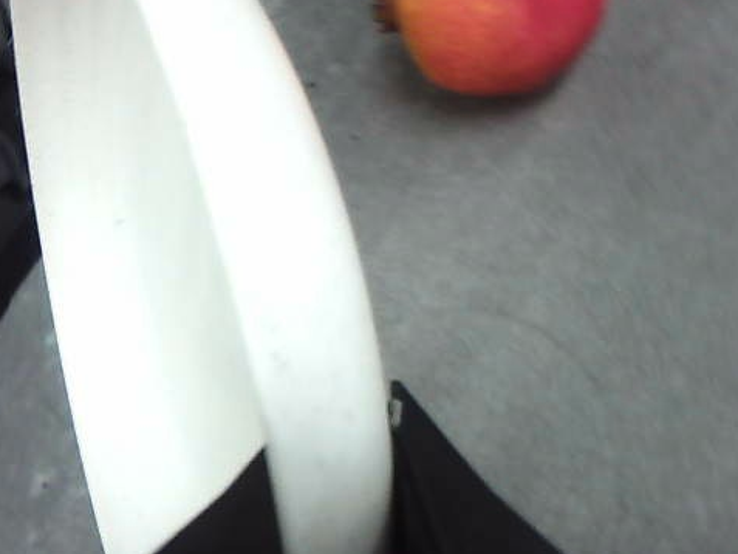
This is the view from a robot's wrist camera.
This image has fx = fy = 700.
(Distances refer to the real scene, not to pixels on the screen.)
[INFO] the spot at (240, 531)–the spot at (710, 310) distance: 20.0 cm.
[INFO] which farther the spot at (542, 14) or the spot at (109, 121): The spot at (542, 14).
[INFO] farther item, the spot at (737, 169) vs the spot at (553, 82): The spot at (553, 82).
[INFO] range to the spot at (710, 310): 23.5 cm.
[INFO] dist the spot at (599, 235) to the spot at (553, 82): 7.1 cm.
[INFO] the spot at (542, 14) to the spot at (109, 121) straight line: 14.7 cm.
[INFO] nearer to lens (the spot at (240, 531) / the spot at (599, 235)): The spot at (240, 531).
